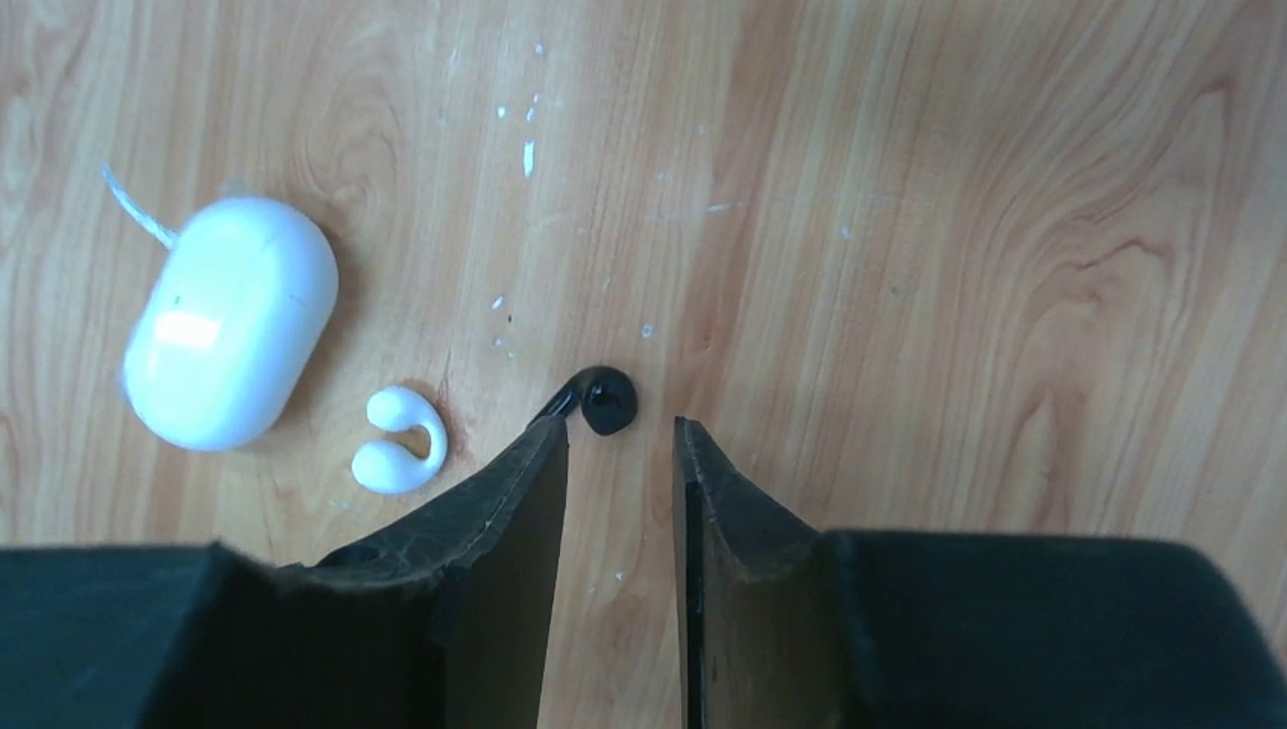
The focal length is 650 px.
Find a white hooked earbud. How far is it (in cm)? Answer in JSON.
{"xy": [390, 471], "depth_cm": 16.9}
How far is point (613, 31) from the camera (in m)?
0.162
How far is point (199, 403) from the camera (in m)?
0.157
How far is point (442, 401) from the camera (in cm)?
17.8
